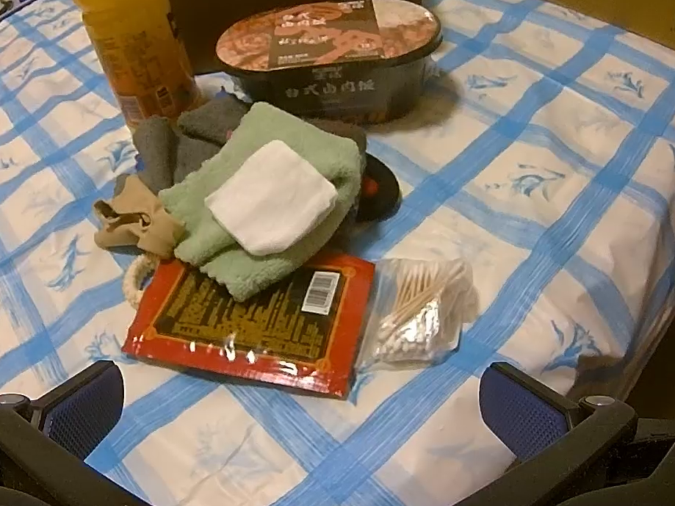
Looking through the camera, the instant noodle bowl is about 17.8 inches away.
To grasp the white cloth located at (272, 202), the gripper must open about 2.9 inches.
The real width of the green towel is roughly 5.5 inches.
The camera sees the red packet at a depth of 13.8 inches.
